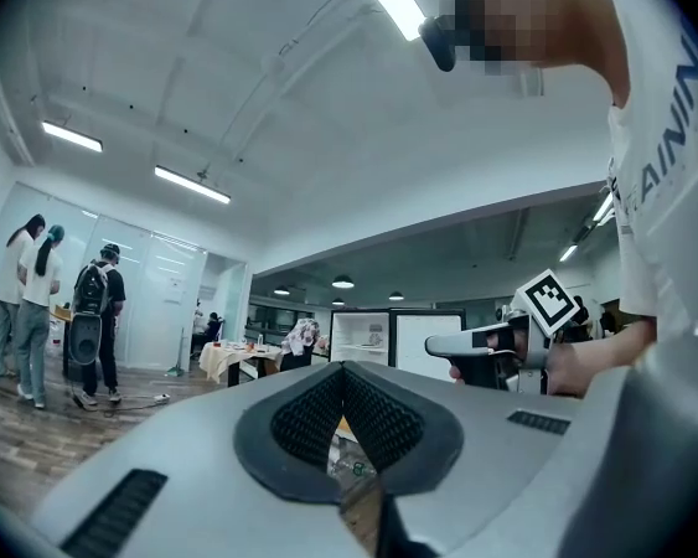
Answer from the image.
The surface at (313, 304) is further than the surface at (313, 227) by how much?
Options: 217cm | 460cm | 102cm | 974cm
Answer: 217cm
Can you tell me whether the surface at (497, 272) or the surface at (311, 133) is closer to the camera?
Options: the surface at (311, 133) | the surface at (497, 272)
Answer: the surface at (311, 133)
What's the camera depth reading for the surface at (260, 373)?
Options: 592cm | 352cm | 125cm | 209cm
Answer: 209cm
